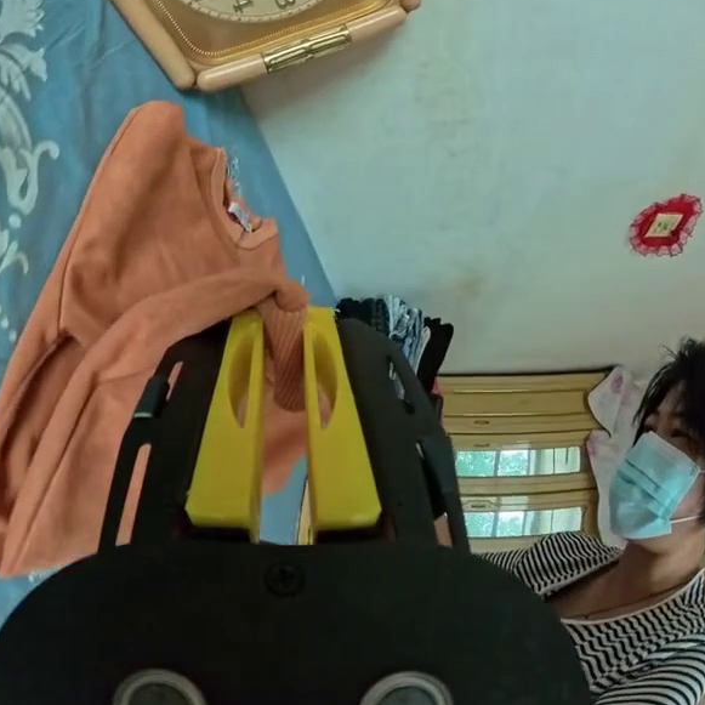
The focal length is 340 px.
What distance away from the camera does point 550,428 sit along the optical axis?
9.210 feet

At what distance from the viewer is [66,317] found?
0.280 metres

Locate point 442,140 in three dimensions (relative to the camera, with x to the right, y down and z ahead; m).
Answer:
(0.282, -0.595, 0.849)

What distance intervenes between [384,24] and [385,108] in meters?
0.292

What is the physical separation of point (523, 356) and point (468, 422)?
2.595 feet

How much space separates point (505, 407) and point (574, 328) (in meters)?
1.135

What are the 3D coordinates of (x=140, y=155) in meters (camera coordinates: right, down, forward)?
(-0.263, -0.252, 0.326)

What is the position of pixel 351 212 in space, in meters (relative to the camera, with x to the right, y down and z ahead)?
(0.008, -0.506, 1.175)

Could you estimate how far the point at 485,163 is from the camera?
909 millimetres

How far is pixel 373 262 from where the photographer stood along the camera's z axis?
1.456 meters

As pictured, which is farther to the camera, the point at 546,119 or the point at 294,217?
the point at 294,217

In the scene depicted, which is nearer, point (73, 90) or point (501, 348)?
point (73, 90)

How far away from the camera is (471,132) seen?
2.660 ft

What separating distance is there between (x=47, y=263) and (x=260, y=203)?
658mm

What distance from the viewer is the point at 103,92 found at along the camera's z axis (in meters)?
0.307

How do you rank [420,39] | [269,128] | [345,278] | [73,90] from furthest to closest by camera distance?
[345,278] → [269,128] → [420,39] → [73,90]

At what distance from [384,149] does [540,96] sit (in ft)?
1.567

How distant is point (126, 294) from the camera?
1.294 ft

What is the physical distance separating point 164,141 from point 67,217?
166 mm

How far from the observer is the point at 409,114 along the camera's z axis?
30.53 inches

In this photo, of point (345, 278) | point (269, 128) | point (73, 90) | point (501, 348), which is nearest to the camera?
point (73, 90)

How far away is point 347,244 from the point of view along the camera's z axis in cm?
134.5

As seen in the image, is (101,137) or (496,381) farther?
(496,381)
